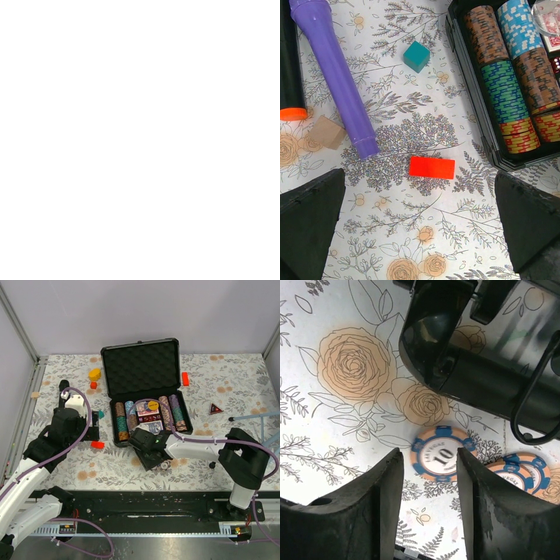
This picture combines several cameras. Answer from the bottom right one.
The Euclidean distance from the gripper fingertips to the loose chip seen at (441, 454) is 1.0 cm.
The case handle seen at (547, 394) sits 6.9 cm from the gripper's fingertips.
